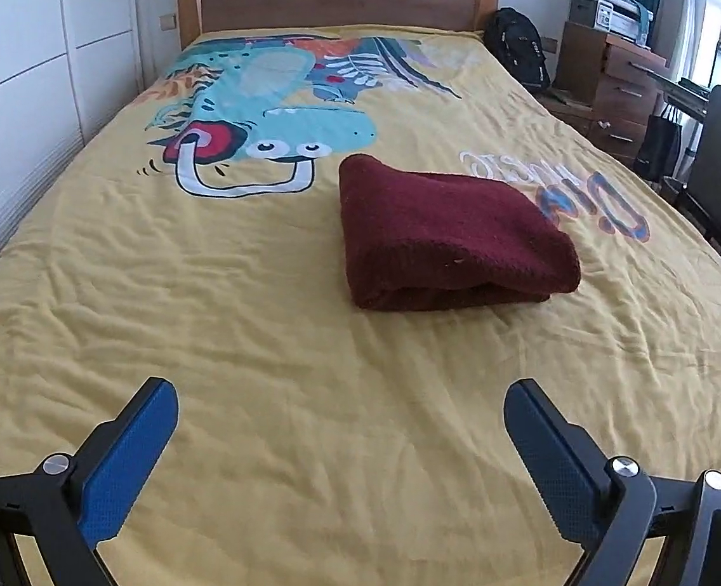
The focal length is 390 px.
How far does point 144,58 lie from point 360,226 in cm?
211.1

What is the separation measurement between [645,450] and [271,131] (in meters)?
0.890

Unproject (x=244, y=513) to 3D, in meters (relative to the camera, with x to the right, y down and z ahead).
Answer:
(-0.093, 0.187, 0.279)

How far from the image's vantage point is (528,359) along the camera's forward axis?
404mm

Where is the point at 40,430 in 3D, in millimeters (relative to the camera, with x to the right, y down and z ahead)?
(-336, 156, 290)

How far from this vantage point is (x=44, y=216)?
0.558m

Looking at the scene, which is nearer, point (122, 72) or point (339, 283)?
point (339, 283)

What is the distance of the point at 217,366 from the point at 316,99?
0.880m

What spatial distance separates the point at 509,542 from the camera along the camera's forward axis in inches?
10.47

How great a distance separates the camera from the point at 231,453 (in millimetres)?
314

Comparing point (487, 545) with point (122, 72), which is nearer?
point (487, 545)

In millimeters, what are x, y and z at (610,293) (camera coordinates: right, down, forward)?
(367, 6, 484)

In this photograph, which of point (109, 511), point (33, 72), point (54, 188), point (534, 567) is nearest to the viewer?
point (109, 511)

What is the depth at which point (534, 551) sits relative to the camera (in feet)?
0.847

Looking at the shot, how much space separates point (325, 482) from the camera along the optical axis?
30.6cm

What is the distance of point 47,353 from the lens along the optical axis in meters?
0.358

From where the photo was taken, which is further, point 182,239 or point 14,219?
point 14,219

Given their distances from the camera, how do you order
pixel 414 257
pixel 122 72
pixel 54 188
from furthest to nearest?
pixel 122 72
pixel 54 188
pixel 414 257

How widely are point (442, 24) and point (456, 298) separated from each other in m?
1.847

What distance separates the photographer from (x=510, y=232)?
0.456m

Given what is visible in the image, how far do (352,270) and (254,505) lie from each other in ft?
0.845

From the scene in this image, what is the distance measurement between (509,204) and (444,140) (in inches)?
15.39

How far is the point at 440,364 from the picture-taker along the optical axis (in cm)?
39.8
